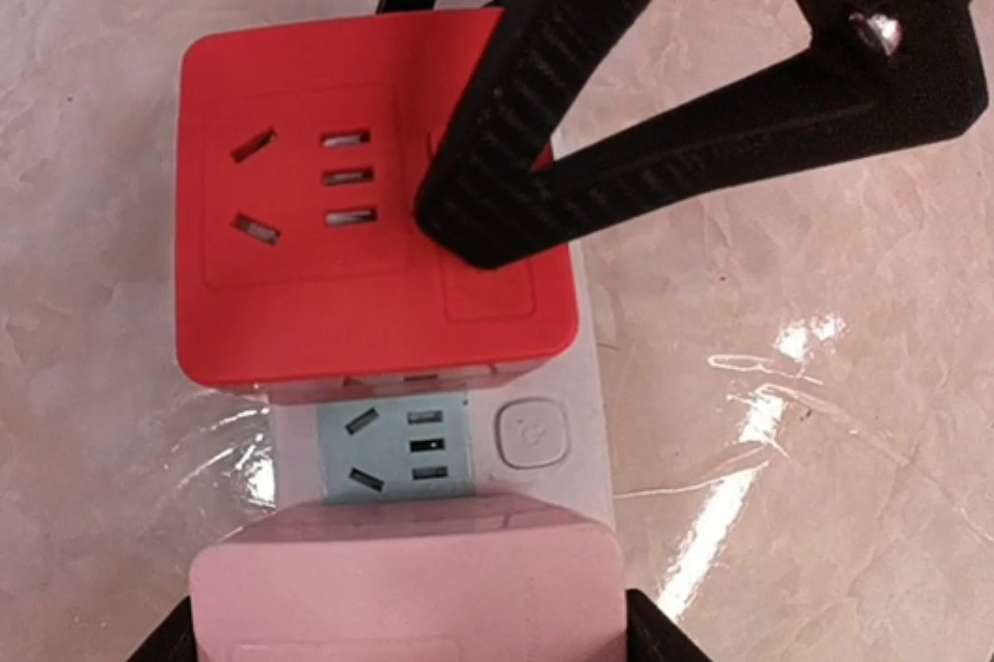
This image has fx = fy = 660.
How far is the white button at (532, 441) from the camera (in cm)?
16.7
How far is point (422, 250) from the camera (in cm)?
9.5
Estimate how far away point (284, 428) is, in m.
0.174
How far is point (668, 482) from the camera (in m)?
0.171
